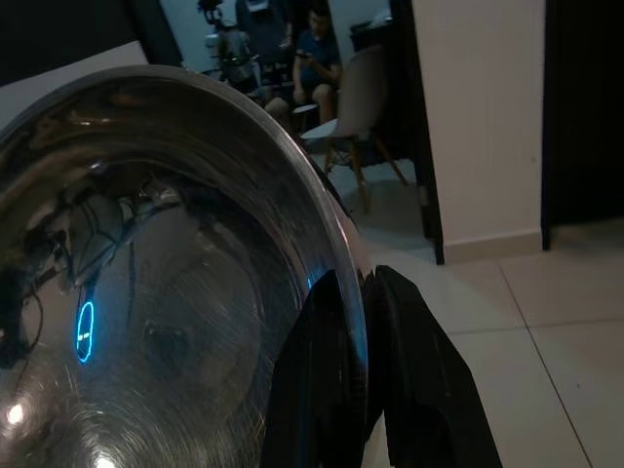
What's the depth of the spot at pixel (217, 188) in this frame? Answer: approx. 130 mm
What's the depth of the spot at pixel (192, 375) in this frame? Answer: approx. 127 mm
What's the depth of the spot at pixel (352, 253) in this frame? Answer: approx. 81 mm
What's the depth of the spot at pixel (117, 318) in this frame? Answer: approx. 141 mm
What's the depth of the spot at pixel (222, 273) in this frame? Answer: approx. 131 mm
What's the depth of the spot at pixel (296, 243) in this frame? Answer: approx. 113 mm
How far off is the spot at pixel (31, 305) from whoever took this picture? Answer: approx. 150 mm
